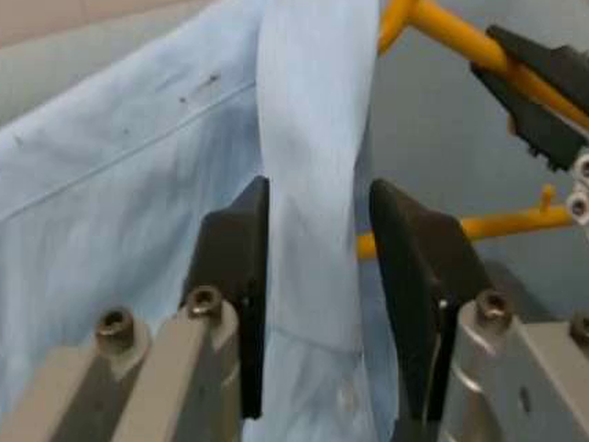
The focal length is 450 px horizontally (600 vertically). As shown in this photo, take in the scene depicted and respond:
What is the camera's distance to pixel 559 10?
61.2 centimetres

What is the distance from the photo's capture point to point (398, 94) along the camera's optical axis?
644mm

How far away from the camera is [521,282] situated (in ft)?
2.395

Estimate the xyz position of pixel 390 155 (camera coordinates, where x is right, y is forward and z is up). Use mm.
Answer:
(141, 661, 72)

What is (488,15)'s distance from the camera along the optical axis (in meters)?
0.645

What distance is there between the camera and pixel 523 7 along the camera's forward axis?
25.22 inches

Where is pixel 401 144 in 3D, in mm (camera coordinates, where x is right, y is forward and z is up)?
(158, 664, 85)

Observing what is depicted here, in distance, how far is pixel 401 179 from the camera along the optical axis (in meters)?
0.680

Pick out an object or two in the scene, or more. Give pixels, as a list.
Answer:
- shirt [323, 92]
- hanger [452, 26]

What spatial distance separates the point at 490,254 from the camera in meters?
0.767

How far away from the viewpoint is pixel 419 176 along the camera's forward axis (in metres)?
0.693

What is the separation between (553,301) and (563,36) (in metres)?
0.292

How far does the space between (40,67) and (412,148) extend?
0.498 m
